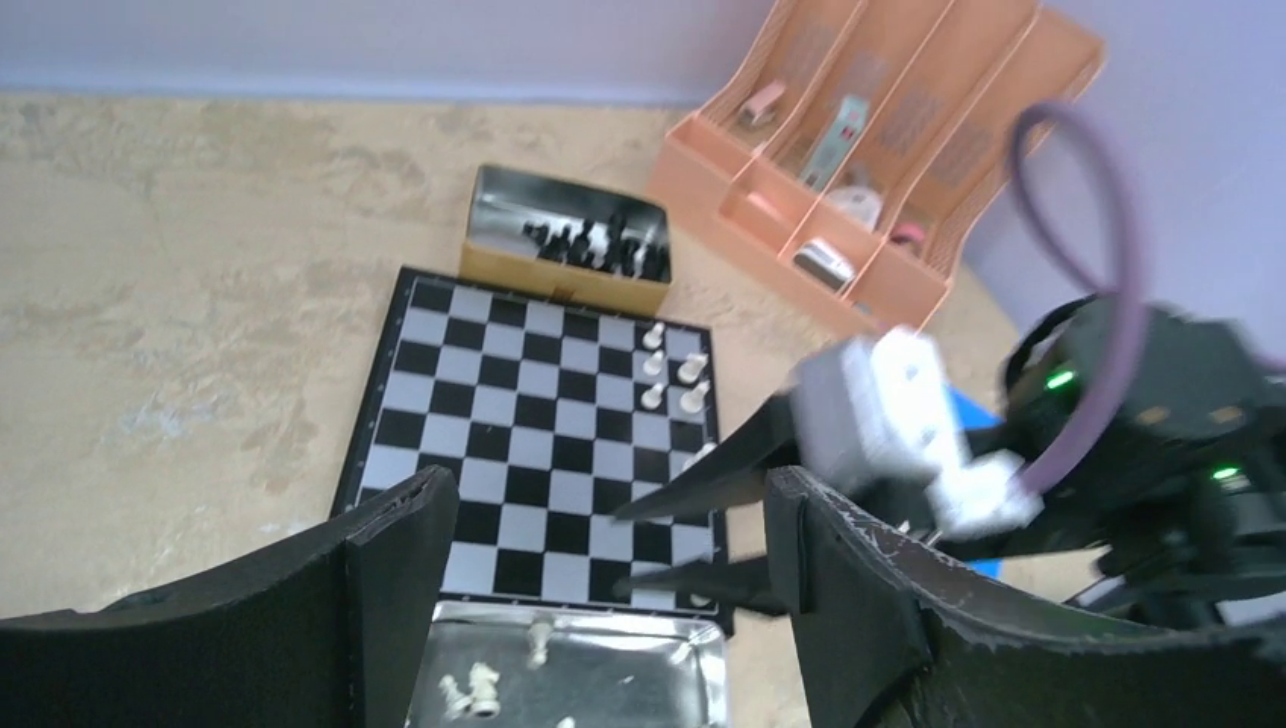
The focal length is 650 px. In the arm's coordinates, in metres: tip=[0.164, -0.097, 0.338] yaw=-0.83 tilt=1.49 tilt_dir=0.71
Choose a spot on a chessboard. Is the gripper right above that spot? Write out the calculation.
Chessboard: at (507, 385)
Spot straight below the gripper: (470, 719)
Offset right in the picture ~ -0.011 m (as if seen from straight overhead; perspective puts the point's pixel right of the landing spot)
Offset up in the picture ~ 0.236 m
Picture right, in the arm's axes = (cos(yaw), sin(yaw)) = (cos(-0.83), sin(-0.83)) = (0.675, -0.738)
Picture up, in the arm's axes = (-sin(yaw), cos(yaw)) = (0.738, 0.675)
Move = offset right * picture right + offset up * picture up = -0.011 * (0.675, -0.738) + 0.236 * (0.738, 0.675) = (0.167, 0.167) m
New position = tip + move = (0.164, -0.097) + (0.167, 0.167) = (0.331, 0.070) m
Distance to move = sqrt(0.167**2 + 0.167**2) = 0.236 m
Lined up (within 0.02 m)? 0.236 >= 0.02, so no
